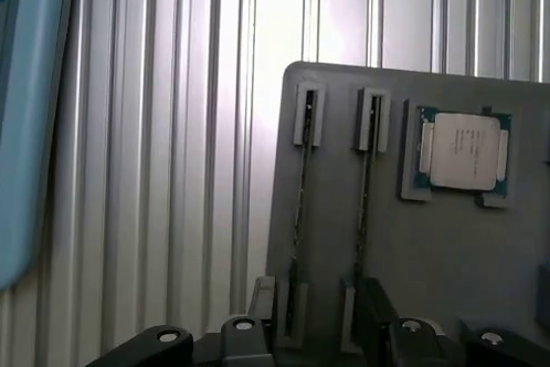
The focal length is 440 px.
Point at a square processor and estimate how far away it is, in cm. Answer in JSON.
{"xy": [463, 146], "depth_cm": 24.5}
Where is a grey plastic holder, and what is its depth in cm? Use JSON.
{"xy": [453, 259], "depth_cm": 25.6}
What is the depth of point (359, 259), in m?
0.254
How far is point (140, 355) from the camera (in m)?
0.086
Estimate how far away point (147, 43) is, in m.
0.270
